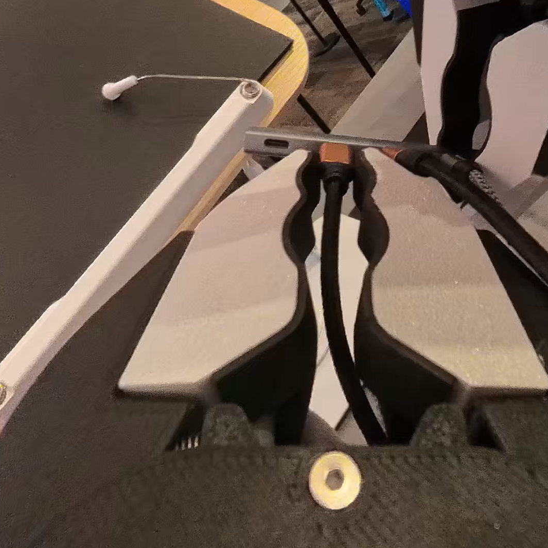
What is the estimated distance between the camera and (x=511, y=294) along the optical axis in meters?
0.074

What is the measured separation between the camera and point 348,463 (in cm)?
5.5

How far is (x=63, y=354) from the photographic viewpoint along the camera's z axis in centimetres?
7.7

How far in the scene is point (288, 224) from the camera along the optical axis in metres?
0.095

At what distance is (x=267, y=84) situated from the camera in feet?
0.833

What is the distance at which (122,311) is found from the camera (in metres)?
0.083

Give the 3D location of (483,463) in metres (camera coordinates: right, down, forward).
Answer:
(0.026, 0.022, 0.053)

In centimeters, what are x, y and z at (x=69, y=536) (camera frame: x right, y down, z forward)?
(-2.1, 2.7, 5.5)

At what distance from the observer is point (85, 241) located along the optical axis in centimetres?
24.0

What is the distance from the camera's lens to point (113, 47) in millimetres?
268

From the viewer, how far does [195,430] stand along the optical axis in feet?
0.228
